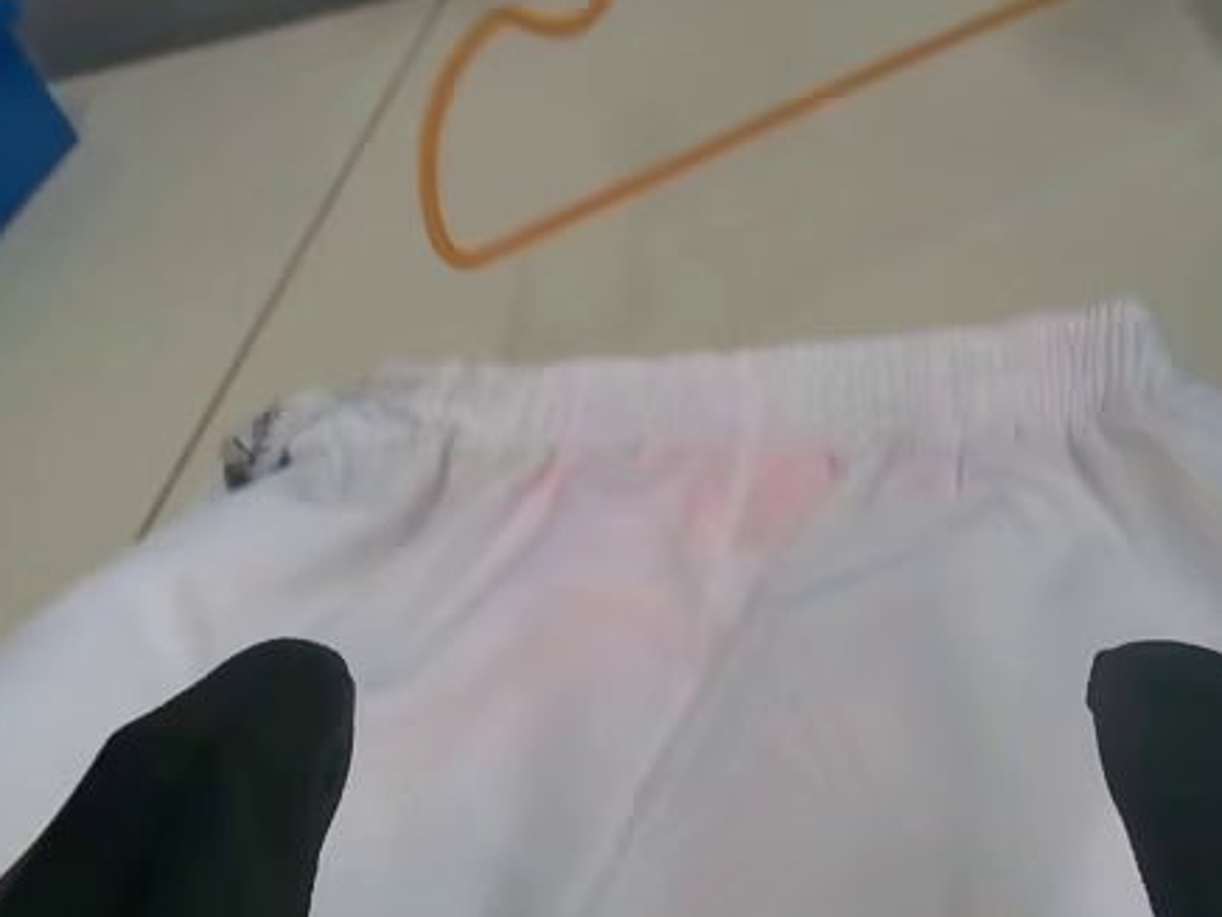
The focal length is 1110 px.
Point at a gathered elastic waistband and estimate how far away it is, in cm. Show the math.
Location: (1055, 368)
Edges: (421, 425), (1166, 360)
Span in pixels = √((1166 − 421)² + (425 − 360)²) = 748 px
True span ≈ 18.9 cm
Distance from the camera = focal length × true span ÷ span in pixels = 1110 × 18.9 ÷ 748 = 28.0 cm
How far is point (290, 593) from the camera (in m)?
0.269
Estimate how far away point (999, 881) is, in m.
0.185
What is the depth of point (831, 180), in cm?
36.1
